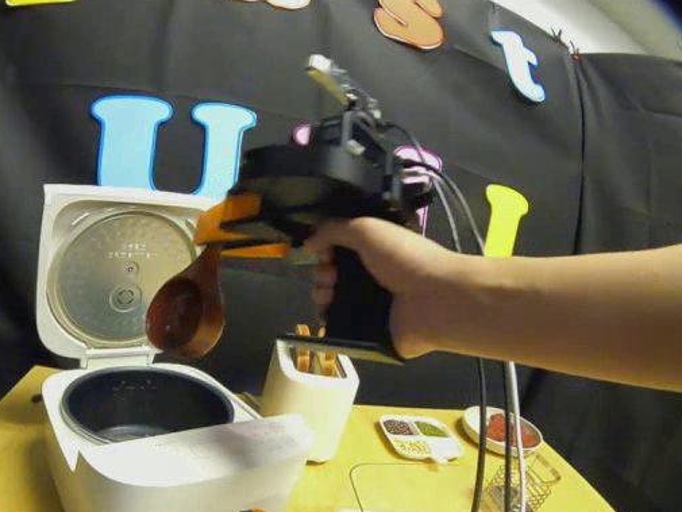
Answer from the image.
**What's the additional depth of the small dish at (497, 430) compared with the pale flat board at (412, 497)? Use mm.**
327

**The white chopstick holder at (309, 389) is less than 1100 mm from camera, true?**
Yes

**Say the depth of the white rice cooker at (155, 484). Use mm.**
269

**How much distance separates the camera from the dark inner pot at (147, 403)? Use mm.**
511

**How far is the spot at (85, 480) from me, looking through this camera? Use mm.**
260

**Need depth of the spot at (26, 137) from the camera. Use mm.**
654

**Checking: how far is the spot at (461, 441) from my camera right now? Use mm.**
825

